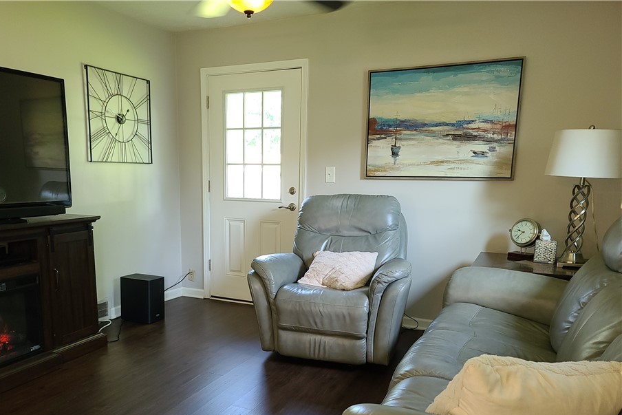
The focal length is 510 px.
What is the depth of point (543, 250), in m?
3.178
